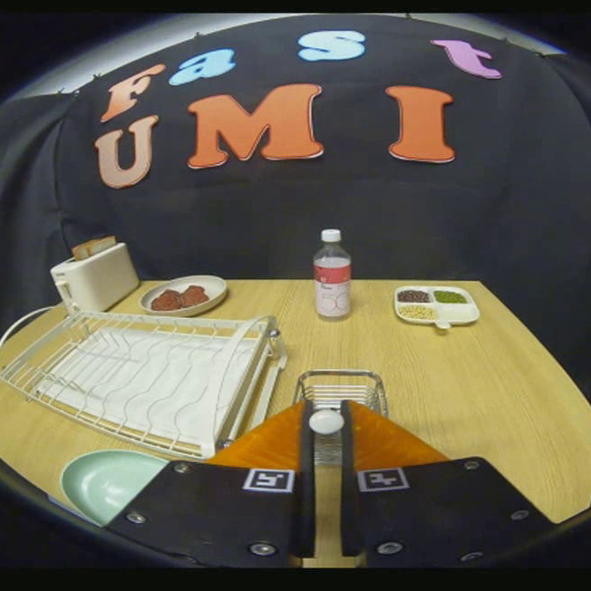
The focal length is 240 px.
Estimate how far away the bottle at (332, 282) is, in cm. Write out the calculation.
True size ≈ 15.4 cm
Edge pixels: (332, 229), (332, 319)
Size in the image = 319 - 229 = 90 px
Distance = focal length · true size / size in the image = 240 · 15.4 / 90 = 41.1 cm
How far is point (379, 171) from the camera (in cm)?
57.9
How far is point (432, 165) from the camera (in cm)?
54.7
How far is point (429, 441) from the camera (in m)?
0.20
